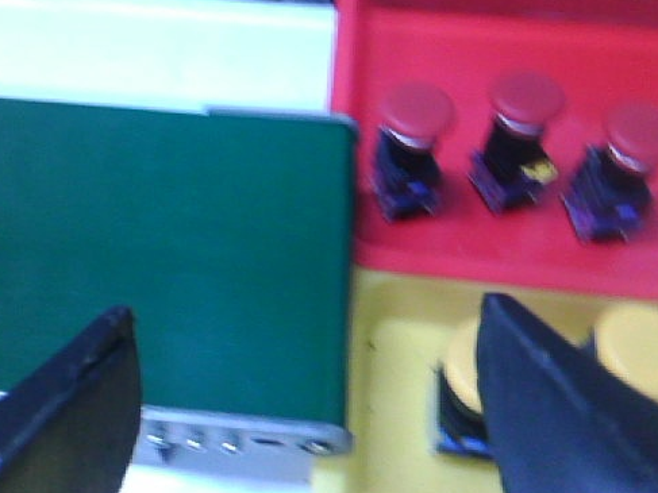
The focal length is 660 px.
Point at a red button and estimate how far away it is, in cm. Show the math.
Location: (528, 97)
Edges: (492, 99), (564, 99)
Span in the image = 564 - 492 = 72 px
Real span ~ 3.5 cm
Distance from the camera = focal length * real span / span in the image = 660 * 3.5 / 72 = 32.1 cm
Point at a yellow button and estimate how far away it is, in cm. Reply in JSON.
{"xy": [643, 347], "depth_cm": 26.3}
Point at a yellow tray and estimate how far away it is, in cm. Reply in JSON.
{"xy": [406, 316], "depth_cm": 34.7}
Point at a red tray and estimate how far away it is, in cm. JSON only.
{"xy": [454, 26], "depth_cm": 48.8}
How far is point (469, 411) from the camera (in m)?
0.27
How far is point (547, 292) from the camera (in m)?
0.33
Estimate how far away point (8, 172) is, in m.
0.32
